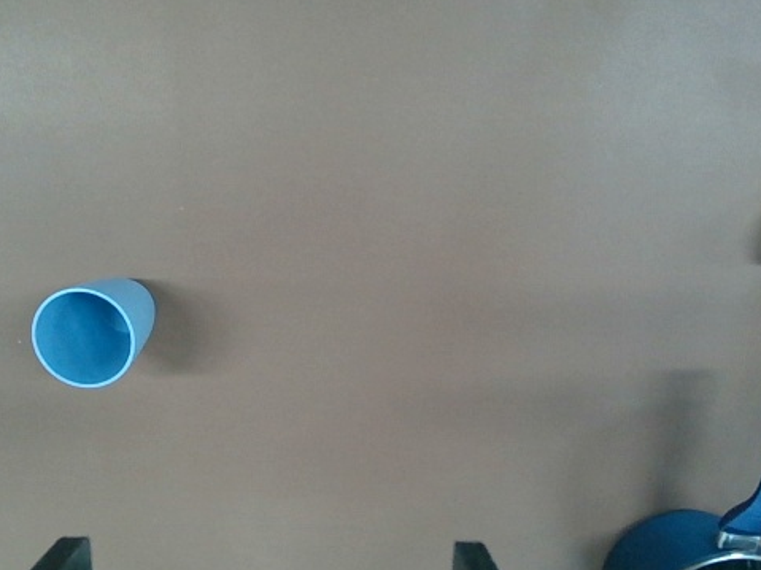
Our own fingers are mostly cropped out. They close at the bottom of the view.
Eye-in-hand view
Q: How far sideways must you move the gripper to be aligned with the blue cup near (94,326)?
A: left 18.4 centimeters
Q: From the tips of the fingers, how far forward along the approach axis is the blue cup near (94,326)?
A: around 38.7 centimeters
